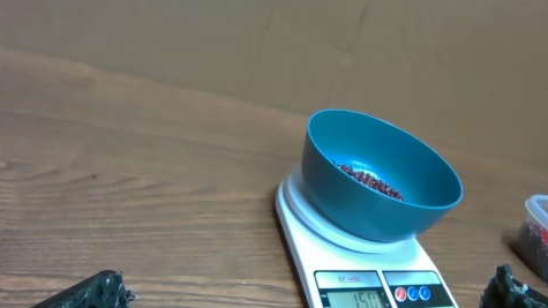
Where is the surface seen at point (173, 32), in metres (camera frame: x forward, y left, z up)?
(0.558, 0.143, 0.174)

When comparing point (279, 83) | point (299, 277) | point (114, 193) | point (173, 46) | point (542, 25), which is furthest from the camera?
point (542, 25)

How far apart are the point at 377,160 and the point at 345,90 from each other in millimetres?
250

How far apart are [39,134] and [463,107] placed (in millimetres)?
711

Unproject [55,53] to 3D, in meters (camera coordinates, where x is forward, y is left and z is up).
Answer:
(0.542, 0.296, 0.137)

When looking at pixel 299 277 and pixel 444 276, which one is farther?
pixel 444 276

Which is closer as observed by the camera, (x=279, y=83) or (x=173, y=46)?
(x=173, y=46)

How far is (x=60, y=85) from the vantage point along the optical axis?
0.484 meters

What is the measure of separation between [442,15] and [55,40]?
1.951 feet

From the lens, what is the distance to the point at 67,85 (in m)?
0.489

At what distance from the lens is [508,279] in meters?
0.085

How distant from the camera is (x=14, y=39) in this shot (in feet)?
1.719

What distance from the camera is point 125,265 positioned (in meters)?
0.291

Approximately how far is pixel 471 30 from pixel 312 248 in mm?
545

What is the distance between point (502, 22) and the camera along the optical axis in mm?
652

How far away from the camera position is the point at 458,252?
0.444 metres

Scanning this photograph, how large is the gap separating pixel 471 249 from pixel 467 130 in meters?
0.393

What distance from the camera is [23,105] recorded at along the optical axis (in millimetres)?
425

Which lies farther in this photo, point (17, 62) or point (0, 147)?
point (17, 62)

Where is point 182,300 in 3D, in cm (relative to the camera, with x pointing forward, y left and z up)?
(28.0, 6.6, -10.8)

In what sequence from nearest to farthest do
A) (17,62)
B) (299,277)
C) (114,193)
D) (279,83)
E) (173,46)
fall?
(299,277) → (114,193) → (17,62) → (173,46) → (279,83)

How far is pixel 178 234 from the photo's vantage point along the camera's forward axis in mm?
334

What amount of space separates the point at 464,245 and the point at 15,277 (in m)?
0.463
